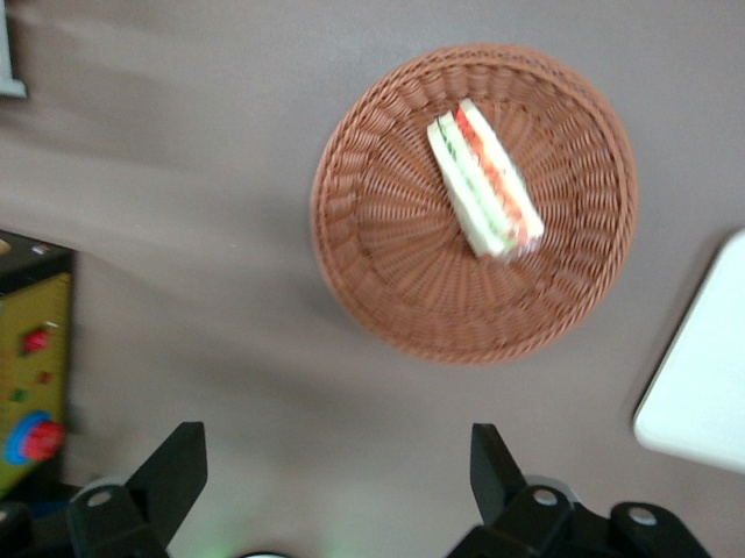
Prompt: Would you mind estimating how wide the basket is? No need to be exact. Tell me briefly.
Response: The basket measures 29cm across.

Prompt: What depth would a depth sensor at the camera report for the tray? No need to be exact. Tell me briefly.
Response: The depth of the tray is 51cm.

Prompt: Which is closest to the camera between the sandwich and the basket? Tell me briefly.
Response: Checking the sandwich against the basket, the one with less depth is the sandwich.

